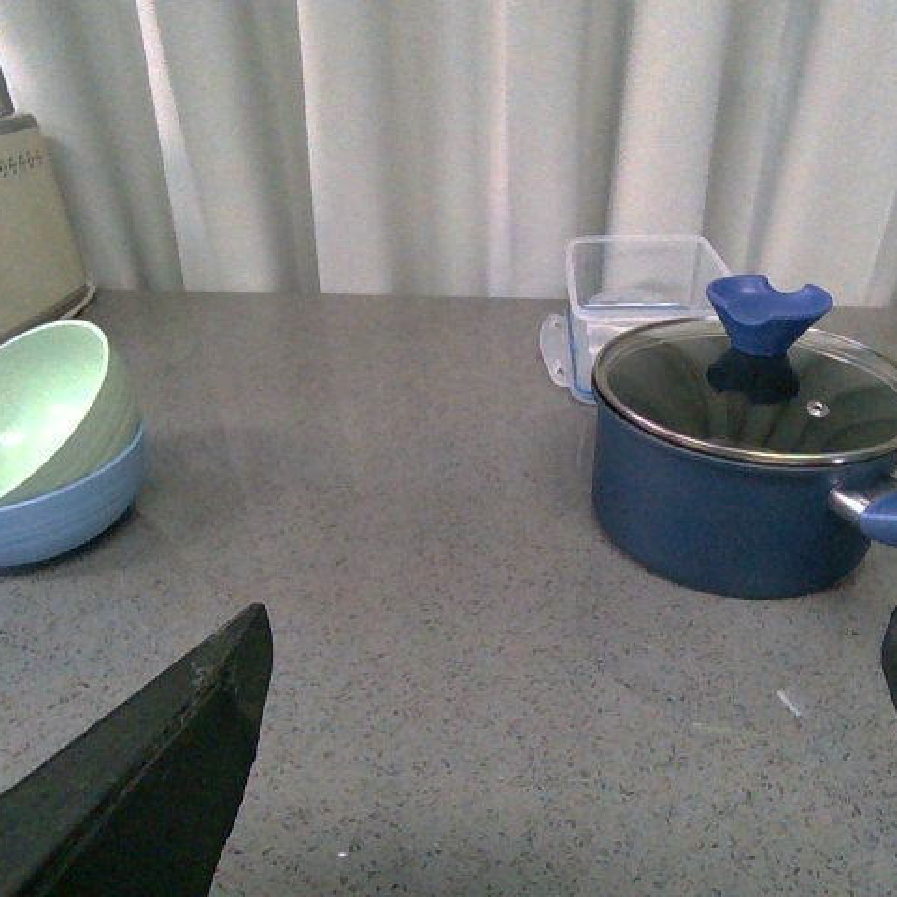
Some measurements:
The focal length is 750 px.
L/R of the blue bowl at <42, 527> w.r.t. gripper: left
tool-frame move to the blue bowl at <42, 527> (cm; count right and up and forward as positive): [-24, -15, 23]
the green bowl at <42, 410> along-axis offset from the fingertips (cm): 32
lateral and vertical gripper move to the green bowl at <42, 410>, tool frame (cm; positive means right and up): [-28, -13]
